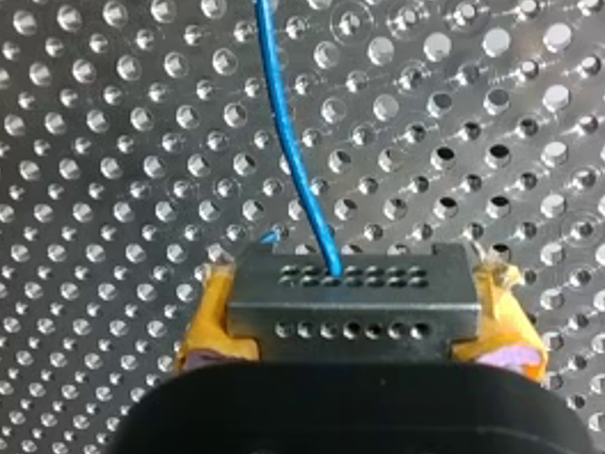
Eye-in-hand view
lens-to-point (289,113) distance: 267 mm
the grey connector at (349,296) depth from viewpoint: 122 mm
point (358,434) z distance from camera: 78 mm
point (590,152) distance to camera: 241 mm
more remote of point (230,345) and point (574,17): point (574,17)
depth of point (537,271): 264 mm
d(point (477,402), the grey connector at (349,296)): 43 mm
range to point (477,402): 82 mm
